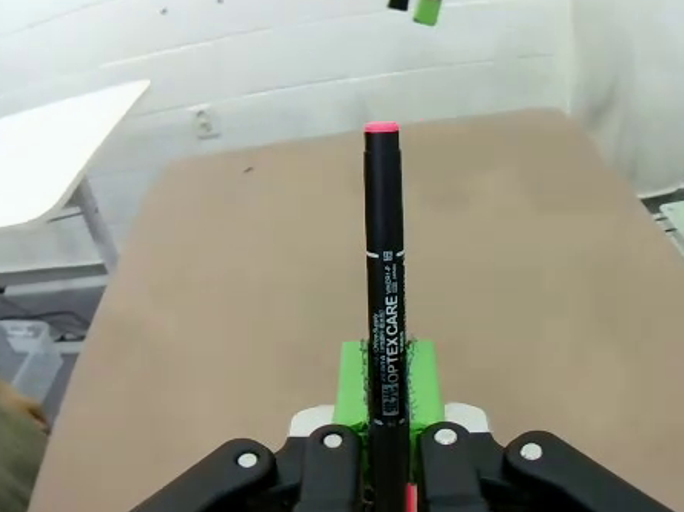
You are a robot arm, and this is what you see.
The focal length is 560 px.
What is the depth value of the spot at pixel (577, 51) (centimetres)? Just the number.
153
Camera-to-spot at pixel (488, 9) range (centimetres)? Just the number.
150
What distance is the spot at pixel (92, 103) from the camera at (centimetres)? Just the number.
113
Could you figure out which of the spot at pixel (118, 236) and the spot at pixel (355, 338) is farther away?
spot at pixel (118, 236)
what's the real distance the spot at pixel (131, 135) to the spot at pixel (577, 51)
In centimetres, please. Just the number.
148
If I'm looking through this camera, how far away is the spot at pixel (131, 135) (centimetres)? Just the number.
176
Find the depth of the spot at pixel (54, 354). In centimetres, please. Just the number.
175
